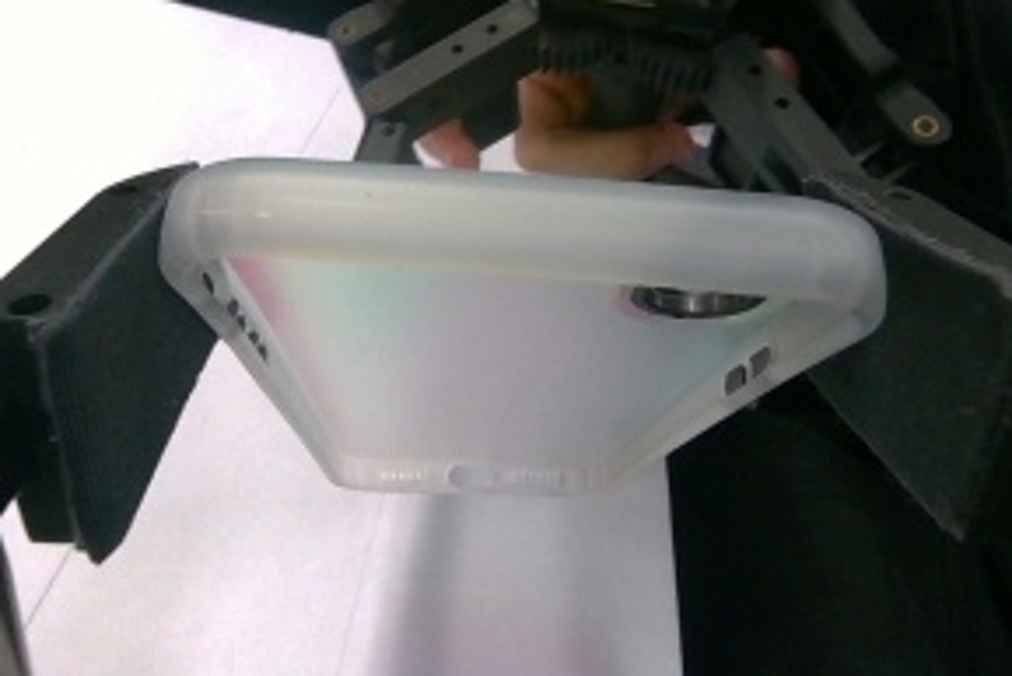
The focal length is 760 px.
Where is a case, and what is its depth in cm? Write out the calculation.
Position in the image: (495, 330)
Endpoints: (206, 315), (824, 357)
Span in the image = √((824 − 206)² + (357 − 315)²) = 619 px
Actual span ≈ 7.5 cm
Distance = focal length × actual span / span in the image = 760 × 7.5 / 619 = 9.2 cm
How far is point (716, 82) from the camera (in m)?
0.184
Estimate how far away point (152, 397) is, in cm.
9.0
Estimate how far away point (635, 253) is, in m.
0.077
